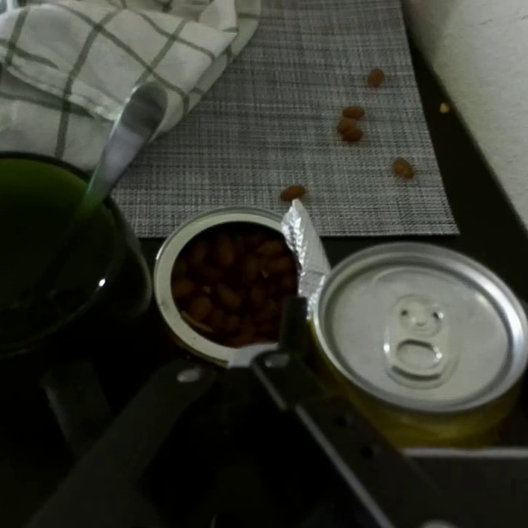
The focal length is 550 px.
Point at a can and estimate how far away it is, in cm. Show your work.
Position in the image: (420, 322)
Opposite edges: (345, 260), (503, 418)
Size in pixels = √((503 − 345)² + (418 − 260)²) = 223 px
True size ≈ 6.0 cm
Depth = focal length × true size ÷ size in pixels = 550 × 6.0 ÷ 223 = 14.8 cm
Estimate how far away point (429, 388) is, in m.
0.138
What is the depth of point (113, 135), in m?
0.199
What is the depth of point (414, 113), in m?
0.433
